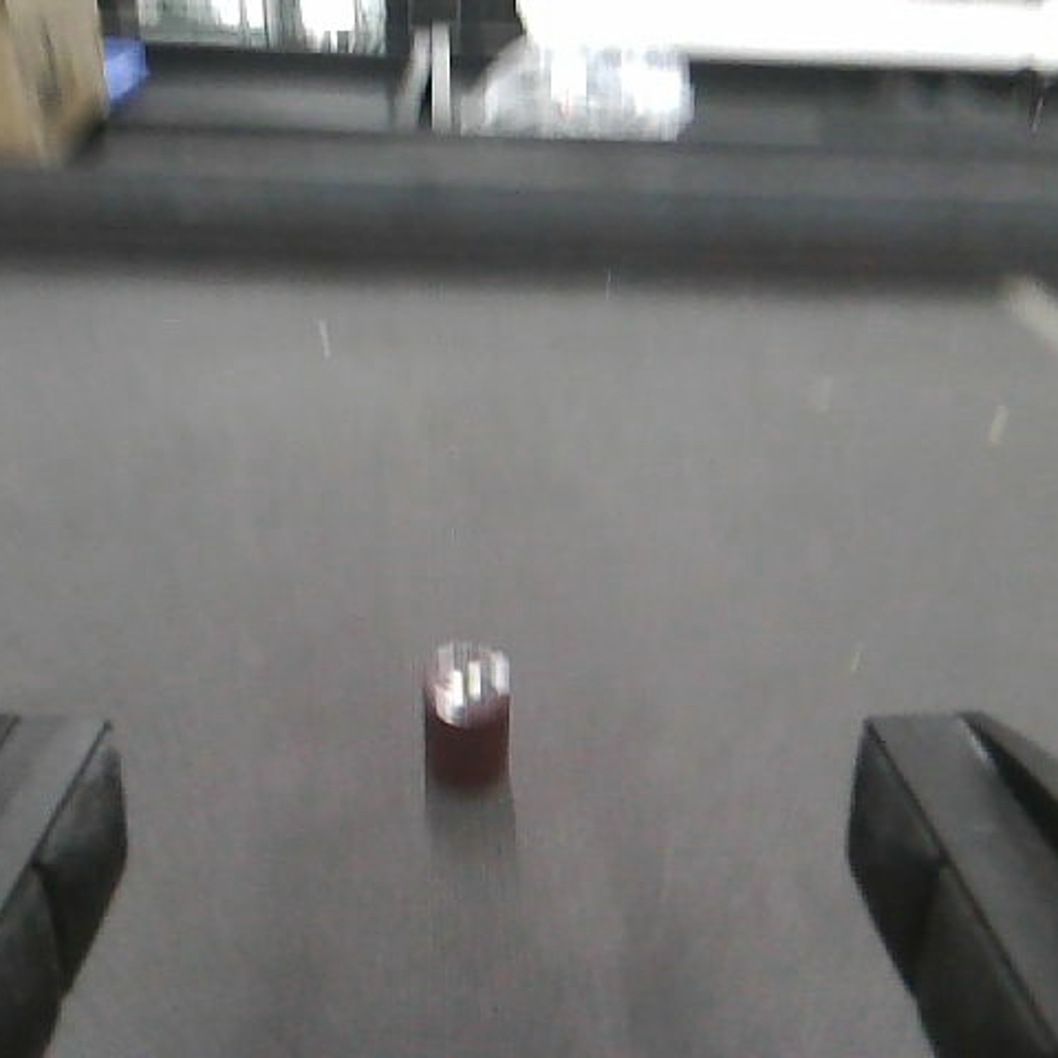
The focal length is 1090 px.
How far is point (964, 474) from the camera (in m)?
0.587
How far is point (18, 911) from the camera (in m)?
0.088
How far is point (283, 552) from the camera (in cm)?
50.3
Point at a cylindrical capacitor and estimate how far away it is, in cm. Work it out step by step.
Position in the image: (468, 677)
Edge pixels: (466, 644), (466, 785)
Apparent span = 785 - 644 = 141 px
Physical span: about 4.9 cm
Distance = focal length * physical span / apparent span = 1090 * 4.9 / 141 = 37.9 cm
